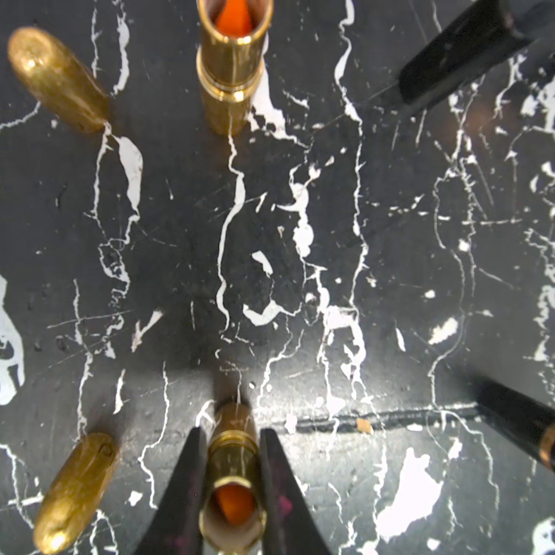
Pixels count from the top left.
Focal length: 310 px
how wide would u say the gold cap at (46, 64) is
Measure in inches. 0.7
What depth does the camera see the gold lipstick tube at (228, 56) at, in inches? 2.9
camera to the gold cap at (46, 64) distance pls
Measure in inches. 3.5
